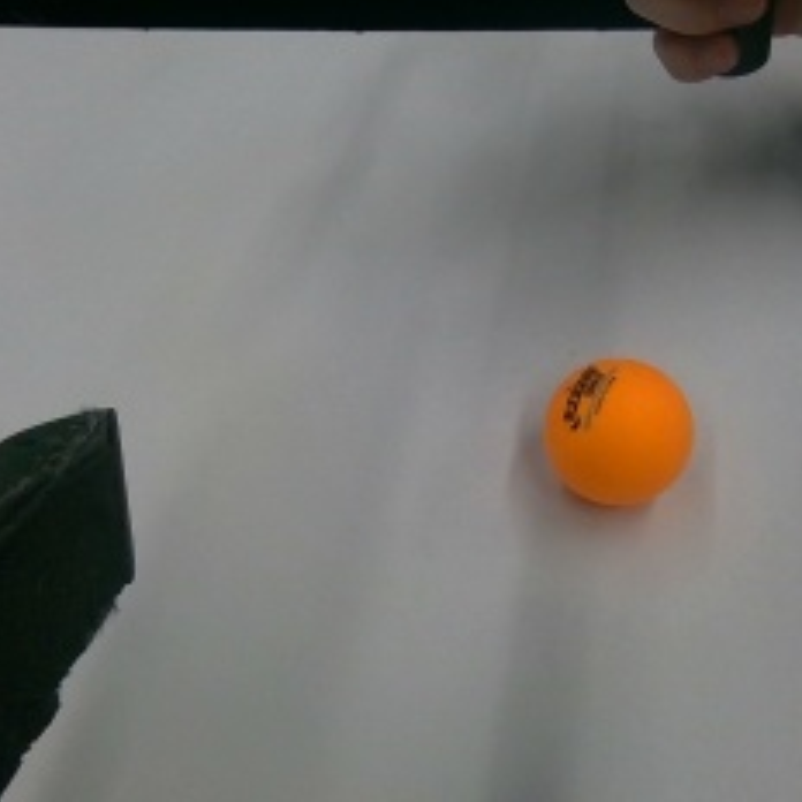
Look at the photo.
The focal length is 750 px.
- How wide is the ball, for grasping purposes? In centimeters, please.
- 3.9 centimetres
